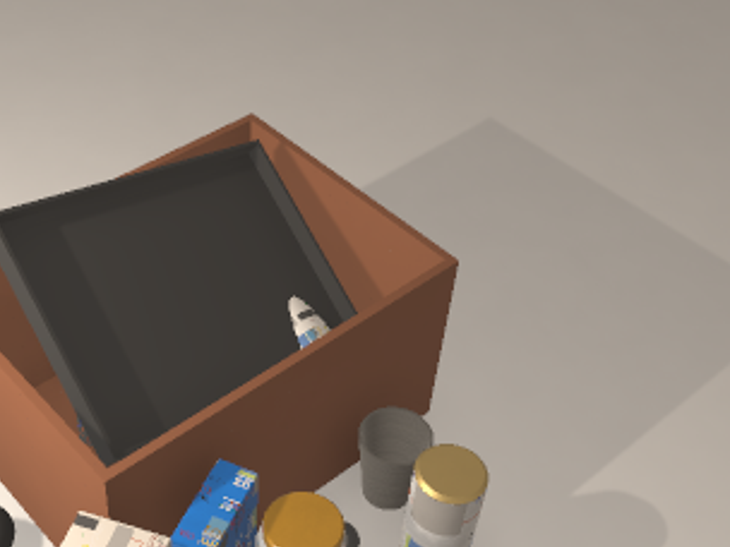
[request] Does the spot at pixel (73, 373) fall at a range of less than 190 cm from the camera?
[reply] yes
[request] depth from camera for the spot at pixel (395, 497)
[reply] 110.7 cm
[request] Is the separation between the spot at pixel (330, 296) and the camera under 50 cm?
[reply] no
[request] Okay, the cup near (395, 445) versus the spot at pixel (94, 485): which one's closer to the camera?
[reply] the spot at pixel (94, 485)
